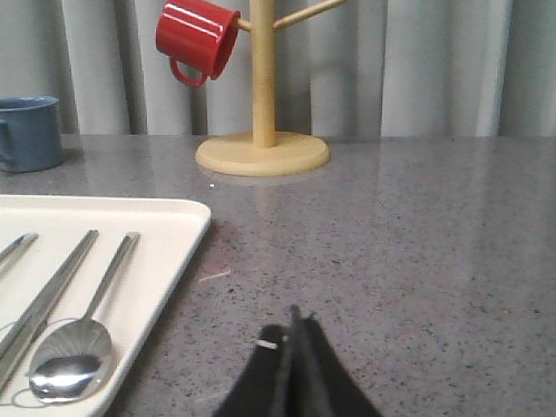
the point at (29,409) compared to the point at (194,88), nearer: point at (29,409)
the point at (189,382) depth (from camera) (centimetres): 26
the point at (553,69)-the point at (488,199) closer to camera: point at (488,199)
